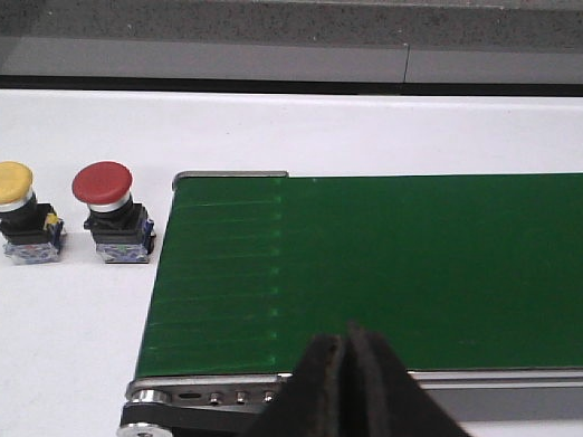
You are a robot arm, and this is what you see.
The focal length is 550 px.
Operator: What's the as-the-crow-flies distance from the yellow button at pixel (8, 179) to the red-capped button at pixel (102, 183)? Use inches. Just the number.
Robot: 2.5
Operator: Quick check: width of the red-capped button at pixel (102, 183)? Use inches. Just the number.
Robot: 1.5
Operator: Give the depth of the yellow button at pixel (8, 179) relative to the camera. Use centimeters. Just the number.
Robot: 36.7
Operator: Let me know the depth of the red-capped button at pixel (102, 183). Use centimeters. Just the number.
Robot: 36.7
